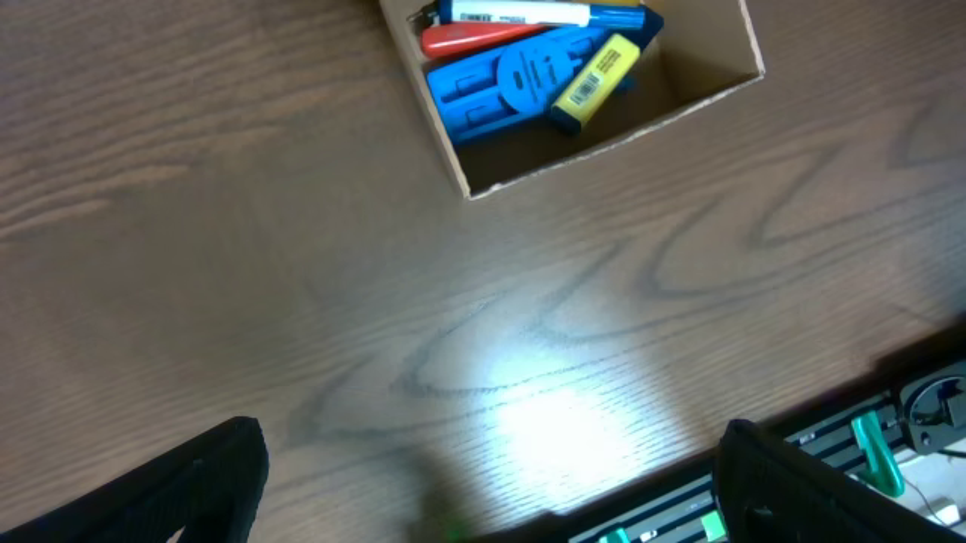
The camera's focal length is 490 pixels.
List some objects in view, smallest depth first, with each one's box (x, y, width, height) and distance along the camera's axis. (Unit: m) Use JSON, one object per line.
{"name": "cardboard box", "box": [380, 0, 385, 199], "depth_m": 0.324}
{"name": "yellow glue stick", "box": [549, 33, 91, 101], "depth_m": 0.334}
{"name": "blue plastic case", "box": [427, 27, 186, 118], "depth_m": 0.339}

